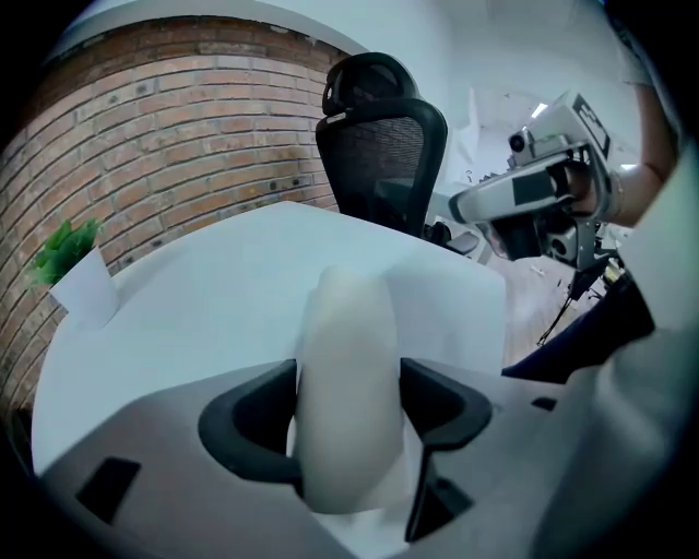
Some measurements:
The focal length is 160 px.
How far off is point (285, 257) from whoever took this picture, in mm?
roughly 230 mm
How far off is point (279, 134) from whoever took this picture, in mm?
roughly 480 mm
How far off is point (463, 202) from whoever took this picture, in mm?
roughly 92 mm
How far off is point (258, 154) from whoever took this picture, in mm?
roughly 466 mm
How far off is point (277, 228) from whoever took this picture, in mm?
roughly 316 mm
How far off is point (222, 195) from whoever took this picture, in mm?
roughly 442 mm
